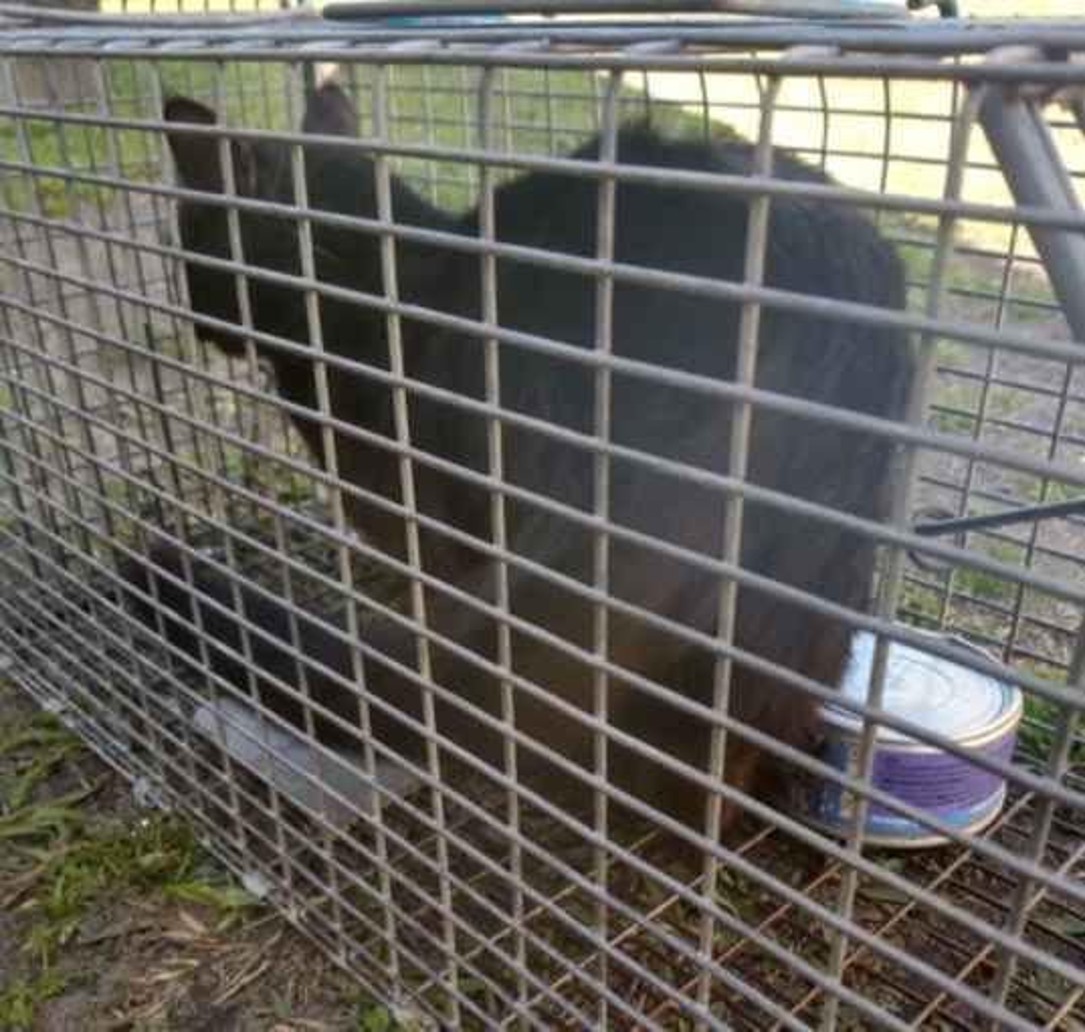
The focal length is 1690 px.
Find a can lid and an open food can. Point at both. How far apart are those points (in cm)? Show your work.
Can lid: at (924, 693), depth: about 73.3 cm
Open food can: at (910, 756), depth: about 69.0 cm
Gap in the image plane: about 2.6 cm
Depth gap = 73.3 - 69.0 = 4.3 cm
Total distance = sqrt(gap in the image plane^2 + depth gap^2) = sqrt(2.6^2 + 4.3^2) = 5.0 cm
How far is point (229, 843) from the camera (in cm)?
72.1
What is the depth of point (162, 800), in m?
0.755
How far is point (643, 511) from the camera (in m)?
0.600
